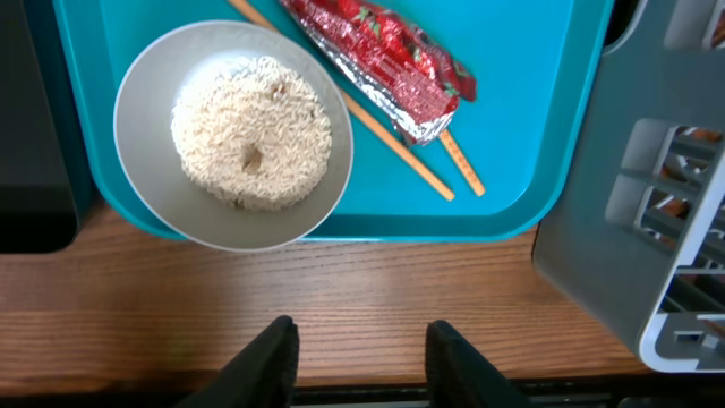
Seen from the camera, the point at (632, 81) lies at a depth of 20.1 cm.
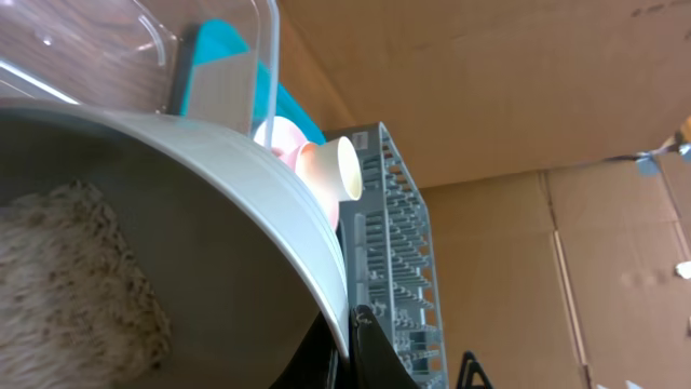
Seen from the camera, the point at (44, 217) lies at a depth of 10.7 cm.
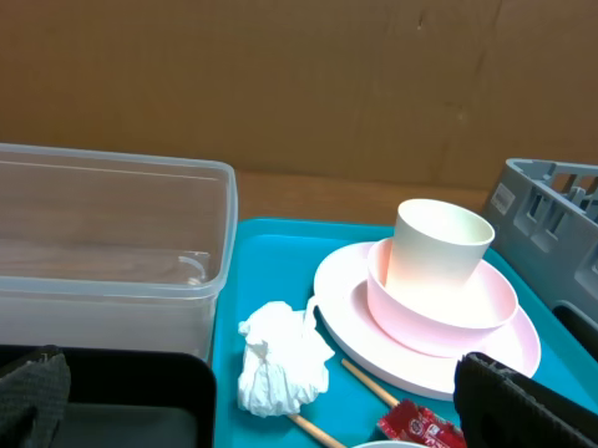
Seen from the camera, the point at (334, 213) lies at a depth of 53.8 cm.
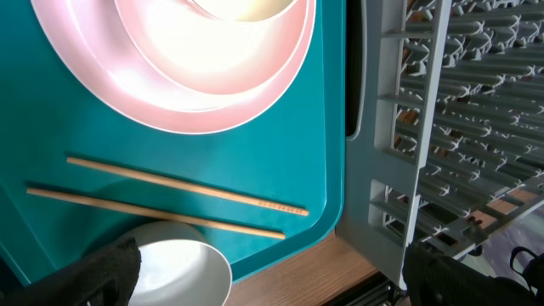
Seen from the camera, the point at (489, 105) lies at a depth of 35.8 cm.
